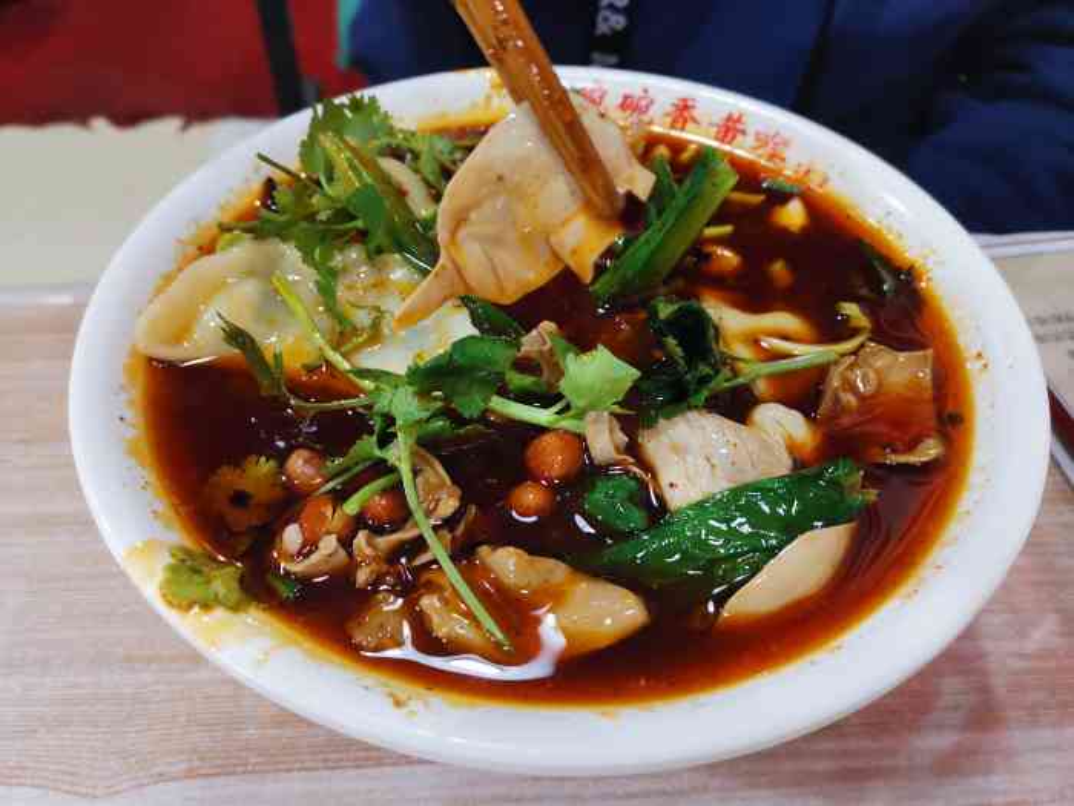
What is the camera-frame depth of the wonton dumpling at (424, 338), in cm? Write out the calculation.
Edge pixels: (344, 305), (463, 306)
Real size parallel to the image plane ~ 3.1 cm
Apparent size = sqrt((463 - 344)**2 + (306 - 305)**2) = 119 px
Focal length ~ 840 px
Depth = focal length * real size / apparent size = 840 * 3.1 / 119 = 21.9 cm
